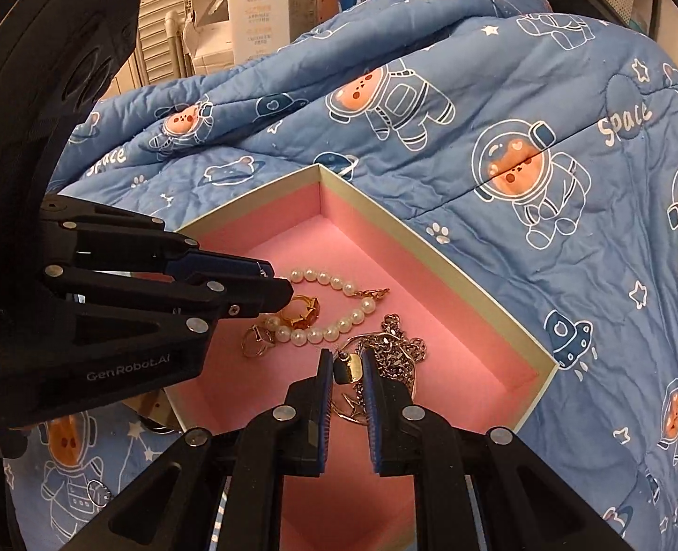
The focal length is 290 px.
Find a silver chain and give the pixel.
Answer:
(399, 350)

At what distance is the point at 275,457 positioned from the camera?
6.2 cm

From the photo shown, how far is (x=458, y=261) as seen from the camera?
20.6 cm

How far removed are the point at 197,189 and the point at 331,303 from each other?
18.1 centimetres

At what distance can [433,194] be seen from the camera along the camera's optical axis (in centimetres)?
22.5

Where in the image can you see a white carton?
[257, 18]

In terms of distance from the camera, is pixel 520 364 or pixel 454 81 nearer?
pixel 520 364

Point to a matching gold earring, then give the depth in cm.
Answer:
(350, 368), 11.7 cm

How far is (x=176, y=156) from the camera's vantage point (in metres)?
0.28

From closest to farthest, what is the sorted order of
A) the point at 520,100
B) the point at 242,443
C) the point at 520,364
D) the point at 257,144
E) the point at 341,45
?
the point at 242,443 < the point at 520,364 < the point at 520,100 < the point at 341,45 < the point at 257,144

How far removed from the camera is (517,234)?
0.623ft

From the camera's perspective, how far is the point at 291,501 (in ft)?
0.37

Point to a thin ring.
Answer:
[255, 343]

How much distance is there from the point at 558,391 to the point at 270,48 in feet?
2.08

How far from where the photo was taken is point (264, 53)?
0.41 metres

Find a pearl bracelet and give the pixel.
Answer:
(328,277)

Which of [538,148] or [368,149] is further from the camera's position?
[368,149]

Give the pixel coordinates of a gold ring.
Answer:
[301,310]

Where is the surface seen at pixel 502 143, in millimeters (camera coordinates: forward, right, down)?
(177, 124, -102)

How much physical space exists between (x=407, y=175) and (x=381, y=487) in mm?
230

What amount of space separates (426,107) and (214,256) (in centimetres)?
18.7

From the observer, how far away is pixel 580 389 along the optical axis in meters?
0.14

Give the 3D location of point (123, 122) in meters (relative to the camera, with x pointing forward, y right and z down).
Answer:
(0.239, -0.262, -0.186)
